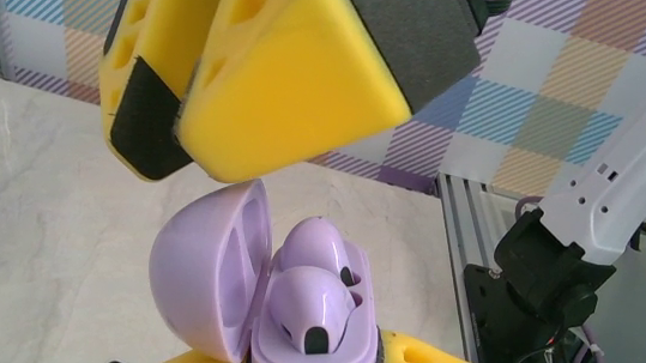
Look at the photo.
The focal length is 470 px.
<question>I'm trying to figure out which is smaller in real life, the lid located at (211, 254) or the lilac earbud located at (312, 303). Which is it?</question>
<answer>lilac earbud</answer>
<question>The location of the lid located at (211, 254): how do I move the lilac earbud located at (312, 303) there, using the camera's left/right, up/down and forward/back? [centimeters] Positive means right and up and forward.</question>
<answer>-1.4, +0.7, -0.2</answer>
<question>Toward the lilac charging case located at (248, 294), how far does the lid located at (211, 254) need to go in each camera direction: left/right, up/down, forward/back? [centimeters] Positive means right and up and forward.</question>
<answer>+0.3, -0.9, +1.4</answer>
